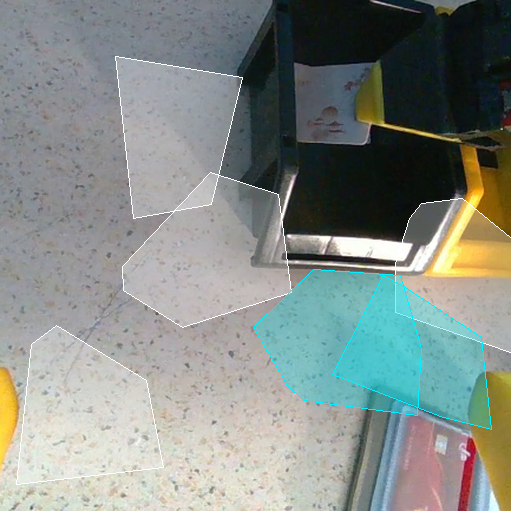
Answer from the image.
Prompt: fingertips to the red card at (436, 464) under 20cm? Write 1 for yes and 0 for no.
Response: 0

